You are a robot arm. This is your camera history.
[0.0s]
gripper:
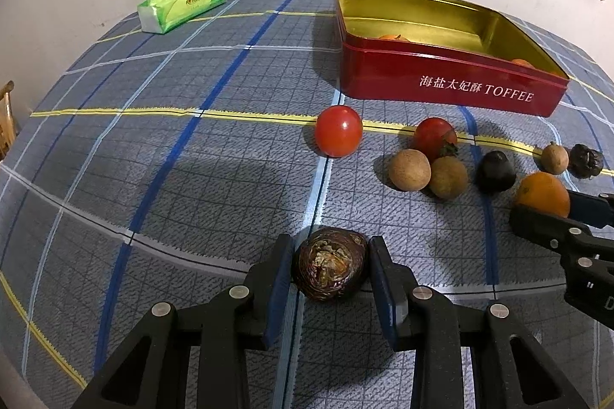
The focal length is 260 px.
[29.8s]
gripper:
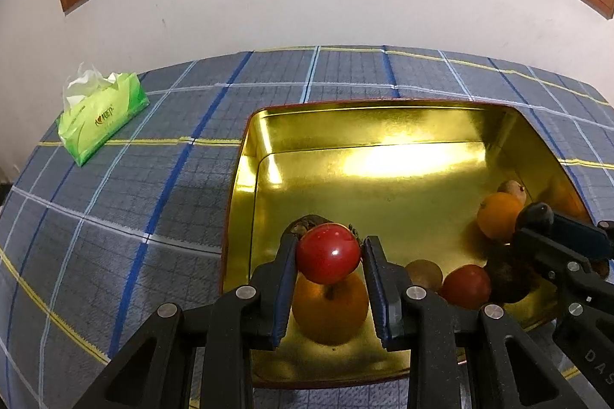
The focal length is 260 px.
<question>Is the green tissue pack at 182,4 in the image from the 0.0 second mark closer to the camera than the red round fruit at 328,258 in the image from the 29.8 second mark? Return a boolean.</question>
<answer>False</answer>
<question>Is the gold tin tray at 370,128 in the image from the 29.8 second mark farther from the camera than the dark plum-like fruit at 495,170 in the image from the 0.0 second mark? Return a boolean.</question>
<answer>True</answer>
